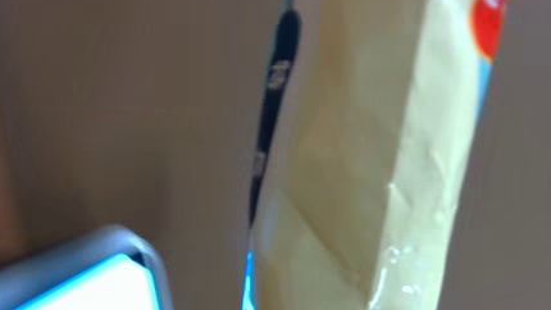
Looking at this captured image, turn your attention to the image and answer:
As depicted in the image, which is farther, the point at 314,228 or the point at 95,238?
the point at 95,238

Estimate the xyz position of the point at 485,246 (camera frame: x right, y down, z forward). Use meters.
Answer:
(0.139, 0.061, 0.261)

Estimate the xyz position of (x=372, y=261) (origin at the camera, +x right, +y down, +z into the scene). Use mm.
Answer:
(14, 15, 58)

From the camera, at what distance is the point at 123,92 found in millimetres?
260

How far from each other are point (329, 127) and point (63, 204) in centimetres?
24.6

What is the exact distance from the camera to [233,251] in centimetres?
27.0

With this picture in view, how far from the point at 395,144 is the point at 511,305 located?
0.907 feet

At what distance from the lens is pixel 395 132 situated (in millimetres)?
59

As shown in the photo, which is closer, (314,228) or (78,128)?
(314,228)

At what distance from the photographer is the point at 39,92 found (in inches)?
10.14

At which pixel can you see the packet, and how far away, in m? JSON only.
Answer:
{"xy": [372, 173], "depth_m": 0.059}

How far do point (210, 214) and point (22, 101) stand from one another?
12.7 cm

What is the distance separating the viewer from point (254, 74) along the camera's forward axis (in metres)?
0.260

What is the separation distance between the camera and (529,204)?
258mm

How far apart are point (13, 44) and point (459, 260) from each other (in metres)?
0.302

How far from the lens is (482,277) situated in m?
0.265

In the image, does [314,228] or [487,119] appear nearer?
[314,228]

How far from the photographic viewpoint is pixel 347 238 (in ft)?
0.196
